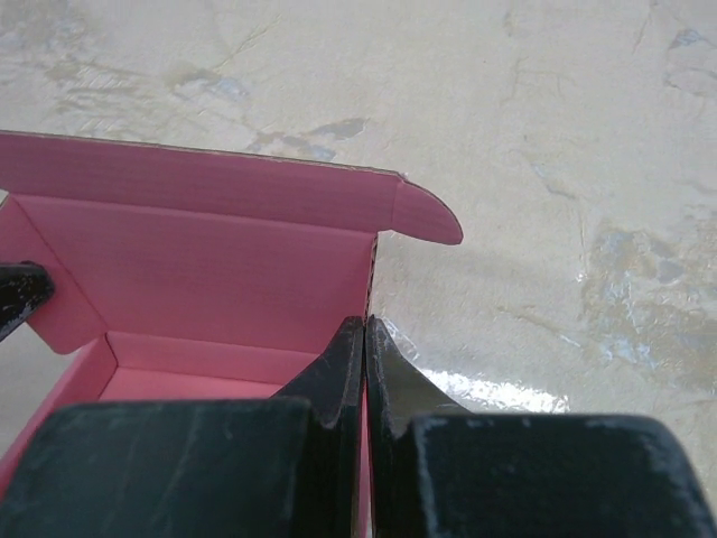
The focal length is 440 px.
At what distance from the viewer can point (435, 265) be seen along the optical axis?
0.234 m

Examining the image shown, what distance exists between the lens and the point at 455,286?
23.0 centimetres

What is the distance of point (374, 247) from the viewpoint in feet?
0.438

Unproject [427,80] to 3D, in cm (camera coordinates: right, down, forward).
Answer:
(3.8, -12.3, 27.7)

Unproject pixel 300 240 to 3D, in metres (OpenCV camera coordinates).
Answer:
(-0.020, -0.011, 0.135)

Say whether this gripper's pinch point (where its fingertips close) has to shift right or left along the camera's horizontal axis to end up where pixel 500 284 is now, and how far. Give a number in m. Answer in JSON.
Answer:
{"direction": "right", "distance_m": 0.071}

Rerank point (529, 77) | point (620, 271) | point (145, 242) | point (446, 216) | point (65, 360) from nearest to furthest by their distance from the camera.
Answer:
point (446, 216), point (145, 242), point (65, 360), point (620, 271), point (529, 77)

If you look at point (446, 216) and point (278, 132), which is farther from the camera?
point (278, 132)

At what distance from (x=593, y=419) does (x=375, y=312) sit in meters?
0.192

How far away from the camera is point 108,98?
0.869ft

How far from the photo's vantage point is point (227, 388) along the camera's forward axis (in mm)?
203

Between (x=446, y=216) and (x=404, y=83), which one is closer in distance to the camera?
(x=446, y=216)

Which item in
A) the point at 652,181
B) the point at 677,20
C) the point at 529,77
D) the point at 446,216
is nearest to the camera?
the point at 446,216

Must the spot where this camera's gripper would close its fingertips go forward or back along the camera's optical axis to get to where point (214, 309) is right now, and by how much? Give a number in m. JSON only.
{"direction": "forward", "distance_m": 0.019}

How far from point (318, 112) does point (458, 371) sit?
0.171 meters

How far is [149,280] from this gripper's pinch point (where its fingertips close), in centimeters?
8.0

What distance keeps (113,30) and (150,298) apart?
0.220 meters

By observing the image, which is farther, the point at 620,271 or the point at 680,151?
the point at 680,151

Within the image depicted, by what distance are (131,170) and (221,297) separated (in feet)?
0.182

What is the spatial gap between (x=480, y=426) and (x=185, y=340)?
177 millimetres

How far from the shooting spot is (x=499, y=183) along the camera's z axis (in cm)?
25.2

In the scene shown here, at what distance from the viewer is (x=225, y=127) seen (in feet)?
0.853

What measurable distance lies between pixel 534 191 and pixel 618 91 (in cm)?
9.9

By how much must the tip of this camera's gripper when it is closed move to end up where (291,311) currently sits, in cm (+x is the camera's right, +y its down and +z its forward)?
(-2.7, -0.5, 1.4)

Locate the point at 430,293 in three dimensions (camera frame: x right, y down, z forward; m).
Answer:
(0.033, 0.009, 0.229)

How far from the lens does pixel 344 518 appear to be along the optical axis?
67 mm

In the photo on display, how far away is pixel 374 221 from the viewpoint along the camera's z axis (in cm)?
12.4
